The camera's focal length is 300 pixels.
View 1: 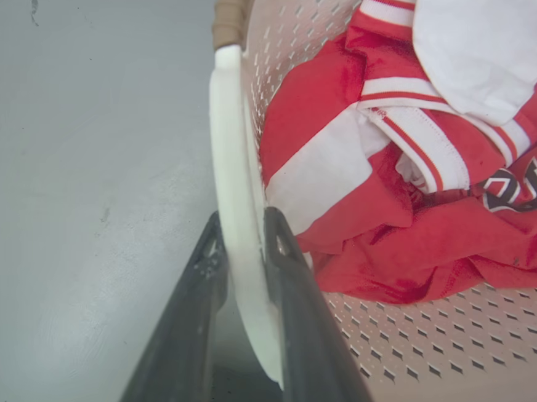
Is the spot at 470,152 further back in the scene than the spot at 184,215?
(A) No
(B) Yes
A
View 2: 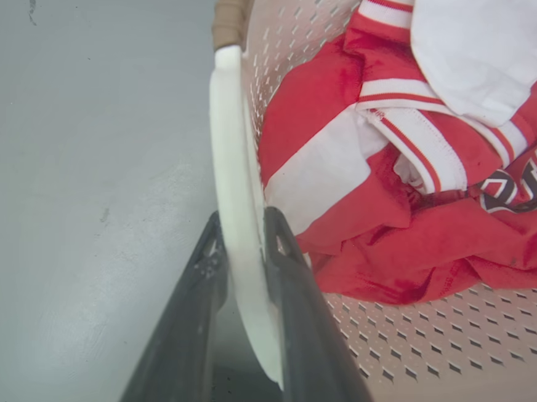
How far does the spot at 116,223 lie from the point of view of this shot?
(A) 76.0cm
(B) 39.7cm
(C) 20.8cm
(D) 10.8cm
B
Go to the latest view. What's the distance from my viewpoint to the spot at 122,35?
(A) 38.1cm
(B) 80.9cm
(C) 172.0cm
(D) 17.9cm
A
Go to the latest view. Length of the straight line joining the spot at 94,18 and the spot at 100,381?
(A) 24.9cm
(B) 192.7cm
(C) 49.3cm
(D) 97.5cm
C
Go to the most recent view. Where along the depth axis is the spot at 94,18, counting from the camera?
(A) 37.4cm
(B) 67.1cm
A
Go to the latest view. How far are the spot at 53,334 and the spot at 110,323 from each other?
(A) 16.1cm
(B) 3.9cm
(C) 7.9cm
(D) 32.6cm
C
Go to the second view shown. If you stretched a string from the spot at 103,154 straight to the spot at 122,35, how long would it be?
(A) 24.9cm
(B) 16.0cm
B
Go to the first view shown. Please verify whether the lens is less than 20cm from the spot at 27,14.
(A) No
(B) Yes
A
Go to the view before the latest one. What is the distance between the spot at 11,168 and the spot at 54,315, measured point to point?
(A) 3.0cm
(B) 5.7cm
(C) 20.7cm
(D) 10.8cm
C
